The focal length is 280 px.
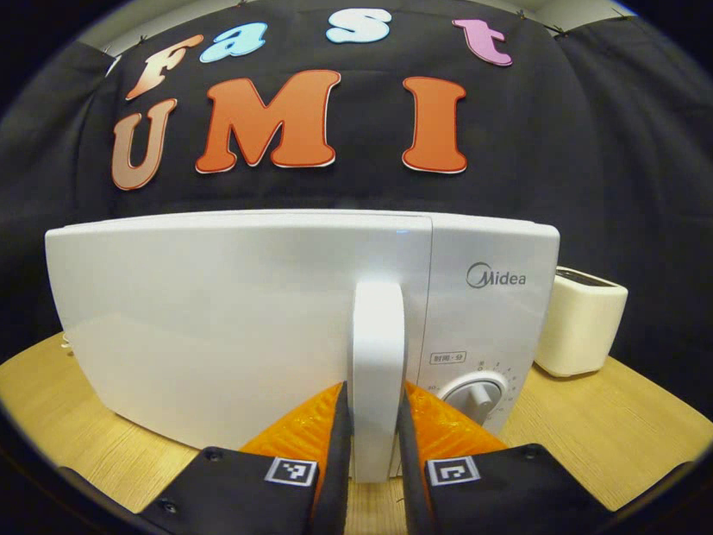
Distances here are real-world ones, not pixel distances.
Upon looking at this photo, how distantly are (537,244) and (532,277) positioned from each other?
0.020 metres

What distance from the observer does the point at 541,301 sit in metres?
0.130

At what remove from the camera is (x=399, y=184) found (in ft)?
1.875

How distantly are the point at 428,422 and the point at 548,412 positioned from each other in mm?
290

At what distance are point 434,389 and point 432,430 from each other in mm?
51

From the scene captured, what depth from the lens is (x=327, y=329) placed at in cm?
13.6

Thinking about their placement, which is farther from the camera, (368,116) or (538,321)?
(368,116)

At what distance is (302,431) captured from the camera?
9.4 centimetres

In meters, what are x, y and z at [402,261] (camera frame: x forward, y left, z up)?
(0.127, -0.021, 0.003)

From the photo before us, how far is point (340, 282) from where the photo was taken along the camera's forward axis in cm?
13.0

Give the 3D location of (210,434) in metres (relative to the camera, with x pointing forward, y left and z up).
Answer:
(0.161, 0.120, -0.152)

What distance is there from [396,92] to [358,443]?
0.713 meters

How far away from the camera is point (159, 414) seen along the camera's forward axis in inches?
6.43

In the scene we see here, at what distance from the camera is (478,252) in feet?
0.409

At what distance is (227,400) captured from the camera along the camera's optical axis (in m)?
0.151

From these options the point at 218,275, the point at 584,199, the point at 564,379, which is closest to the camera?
the point at 218,275

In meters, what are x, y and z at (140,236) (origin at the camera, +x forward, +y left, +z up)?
(0.128, 0.129, 0.020)

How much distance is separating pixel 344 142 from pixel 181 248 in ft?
1.789

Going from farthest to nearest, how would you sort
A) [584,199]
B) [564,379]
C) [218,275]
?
1. [584,199]
2. [564,379]
3. [218,275]

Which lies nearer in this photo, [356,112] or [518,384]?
[518,384]

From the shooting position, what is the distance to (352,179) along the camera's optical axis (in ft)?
1.923

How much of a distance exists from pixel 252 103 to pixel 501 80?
63.8 centimetres

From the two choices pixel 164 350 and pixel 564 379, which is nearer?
pixel 164 350
